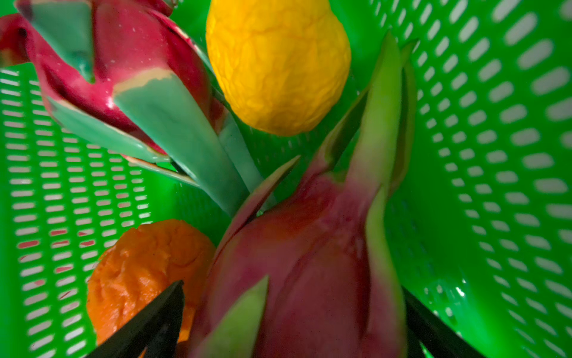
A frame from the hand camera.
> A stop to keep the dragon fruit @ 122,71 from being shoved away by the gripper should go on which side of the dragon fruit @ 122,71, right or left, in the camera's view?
left
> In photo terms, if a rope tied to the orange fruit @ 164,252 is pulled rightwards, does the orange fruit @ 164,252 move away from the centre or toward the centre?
toward the centre
